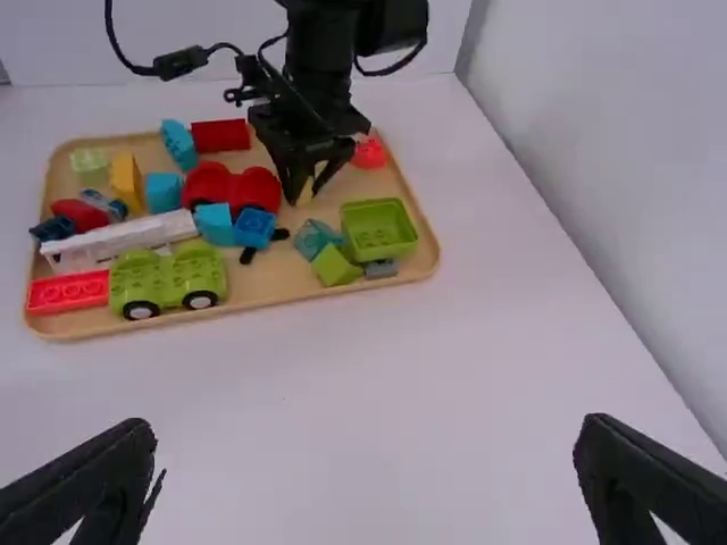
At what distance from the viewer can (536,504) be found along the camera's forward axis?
33.0 cm

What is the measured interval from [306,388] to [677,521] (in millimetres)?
318

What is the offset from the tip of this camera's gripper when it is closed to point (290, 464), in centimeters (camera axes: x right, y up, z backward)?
(-5.6, -10.3, -23.3)

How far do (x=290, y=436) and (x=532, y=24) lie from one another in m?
0.57

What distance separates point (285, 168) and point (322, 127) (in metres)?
0.06

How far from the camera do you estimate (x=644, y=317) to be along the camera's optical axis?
45.8 centimetres

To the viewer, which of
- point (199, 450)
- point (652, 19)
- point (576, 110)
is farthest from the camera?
point (576, 110)

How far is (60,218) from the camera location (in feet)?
1.30

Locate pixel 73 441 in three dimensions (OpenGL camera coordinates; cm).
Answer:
(-21.1, -11.8, -32.0)

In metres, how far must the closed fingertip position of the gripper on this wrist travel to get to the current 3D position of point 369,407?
0.28

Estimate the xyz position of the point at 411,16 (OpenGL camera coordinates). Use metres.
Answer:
(0.040, 0.226, -0.381)

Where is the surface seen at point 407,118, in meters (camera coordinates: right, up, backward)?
(0.060, 0.224, -0.626)

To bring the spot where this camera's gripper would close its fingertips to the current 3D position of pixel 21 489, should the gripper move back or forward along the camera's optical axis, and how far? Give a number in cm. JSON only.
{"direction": "back", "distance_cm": 3.1}

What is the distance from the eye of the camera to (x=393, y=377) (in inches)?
14.96

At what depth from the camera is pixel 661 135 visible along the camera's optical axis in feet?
1.36

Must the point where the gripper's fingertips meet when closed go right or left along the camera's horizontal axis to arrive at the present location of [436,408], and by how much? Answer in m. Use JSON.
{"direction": "right", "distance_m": 0.059}

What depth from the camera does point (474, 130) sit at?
628 millimetres

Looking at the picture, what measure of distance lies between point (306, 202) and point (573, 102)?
333 millimetres

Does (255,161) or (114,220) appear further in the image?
(255,161)

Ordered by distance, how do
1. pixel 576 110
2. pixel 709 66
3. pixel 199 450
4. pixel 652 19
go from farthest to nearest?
pixel 576 110, pixel 652 19, pixel 709 66, pixel 199 450

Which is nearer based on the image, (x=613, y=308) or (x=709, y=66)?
(x=709, y=66)

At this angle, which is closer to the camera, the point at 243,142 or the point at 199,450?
the point at 199,450

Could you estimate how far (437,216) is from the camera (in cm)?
50.9

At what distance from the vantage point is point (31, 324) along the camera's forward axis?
36.2 centimetres

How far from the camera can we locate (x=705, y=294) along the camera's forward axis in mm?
393

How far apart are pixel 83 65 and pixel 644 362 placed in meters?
0.74

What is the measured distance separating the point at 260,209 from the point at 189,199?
0.07 m
